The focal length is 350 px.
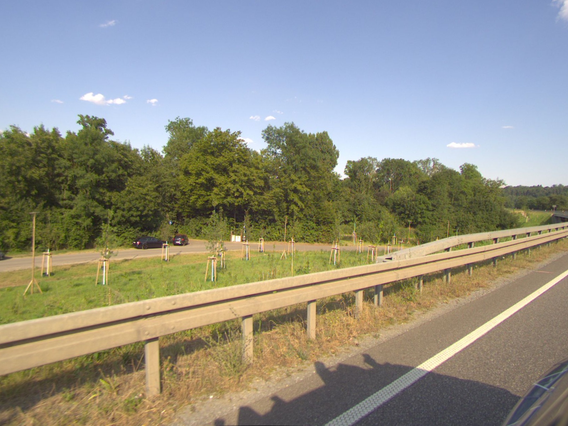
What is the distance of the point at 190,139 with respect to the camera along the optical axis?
62.2 meters

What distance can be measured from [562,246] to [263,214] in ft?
142

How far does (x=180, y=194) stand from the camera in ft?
203

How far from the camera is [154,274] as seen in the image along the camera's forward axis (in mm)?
25955

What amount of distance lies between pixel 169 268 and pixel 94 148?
22.3 metres

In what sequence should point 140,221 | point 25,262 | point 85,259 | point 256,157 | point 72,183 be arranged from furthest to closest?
point 256,157
point 140,221
point 72,183
point 85,259
point 25,262

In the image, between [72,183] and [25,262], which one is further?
[72,183]

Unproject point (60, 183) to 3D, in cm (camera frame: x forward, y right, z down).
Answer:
(4365, -2890, -371)

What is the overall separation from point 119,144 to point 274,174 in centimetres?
2425

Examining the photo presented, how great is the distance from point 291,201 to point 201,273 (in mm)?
32455

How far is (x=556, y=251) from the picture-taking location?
1377cm

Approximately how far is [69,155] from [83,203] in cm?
651

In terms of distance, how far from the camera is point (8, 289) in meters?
19.8

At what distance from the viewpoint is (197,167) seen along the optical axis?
5101 centimetres

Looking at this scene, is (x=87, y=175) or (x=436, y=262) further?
(x=87, y=175)

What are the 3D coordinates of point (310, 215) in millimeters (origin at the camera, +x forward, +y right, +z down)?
(58754, 4353, 392)

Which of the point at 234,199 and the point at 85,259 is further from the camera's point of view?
the point at 234,199

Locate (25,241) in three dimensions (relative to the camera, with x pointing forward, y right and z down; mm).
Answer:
(36687, -28174, 3033)

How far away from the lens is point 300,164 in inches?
2297

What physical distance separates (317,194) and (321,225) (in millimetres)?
5322

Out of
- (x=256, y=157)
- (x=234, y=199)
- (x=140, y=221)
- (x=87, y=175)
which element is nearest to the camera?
(x=87, y=175)

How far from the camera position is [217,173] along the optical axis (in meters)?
52.8

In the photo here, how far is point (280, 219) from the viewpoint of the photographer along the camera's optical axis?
57629 mm
